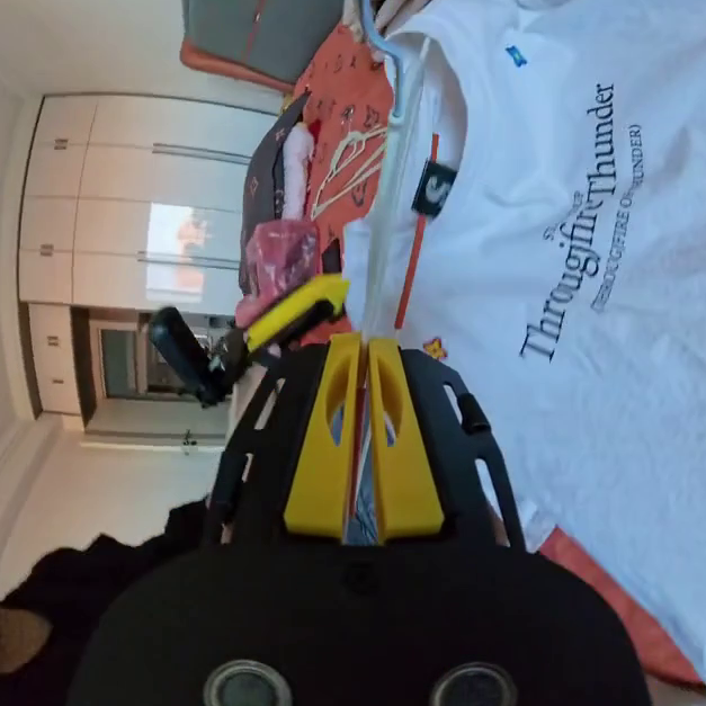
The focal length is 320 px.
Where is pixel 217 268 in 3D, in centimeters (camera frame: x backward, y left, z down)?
(-230.8, 106.1, -64.9)

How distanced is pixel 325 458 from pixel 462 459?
0.033 metres

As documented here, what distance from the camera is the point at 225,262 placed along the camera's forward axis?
2.311m

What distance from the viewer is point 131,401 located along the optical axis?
2.815 metres

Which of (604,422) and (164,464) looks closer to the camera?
(604,422)

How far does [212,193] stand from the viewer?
2.068 metres

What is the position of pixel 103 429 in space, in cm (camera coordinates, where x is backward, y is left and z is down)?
(-234.8, 227.7, 73.4)

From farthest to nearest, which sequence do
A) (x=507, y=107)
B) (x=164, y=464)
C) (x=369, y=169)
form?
(x=164, y=464)
(x=369, y=169)
(x=507, y=107)

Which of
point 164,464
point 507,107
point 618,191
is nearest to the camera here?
point 618,191

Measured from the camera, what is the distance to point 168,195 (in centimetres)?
194.8

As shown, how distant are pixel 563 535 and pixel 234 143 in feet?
8.793

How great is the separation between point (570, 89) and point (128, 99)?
2803 millimetres

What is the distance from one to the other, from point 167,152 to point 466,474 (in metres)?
2.681

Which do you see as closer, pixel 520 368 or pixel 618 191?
pixel 618 191

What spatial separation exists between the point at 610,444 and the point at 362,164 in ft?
1.914

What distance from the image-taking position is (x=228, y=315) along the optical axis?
8.217 ft

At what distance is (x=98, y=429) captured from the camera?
91.65 inches

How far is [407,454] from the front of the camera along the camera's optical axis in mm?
75

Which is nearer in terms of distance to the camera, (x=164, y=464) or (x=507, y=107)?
(x=507, y=107)

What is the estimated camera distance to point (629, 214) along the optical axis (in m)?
0.153

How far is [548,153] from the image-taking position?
20.4cm

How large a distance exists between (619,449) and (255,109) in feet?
9.002

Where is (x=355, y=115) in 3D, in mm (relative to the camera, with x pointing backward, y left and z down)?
(-573, -5, -512)
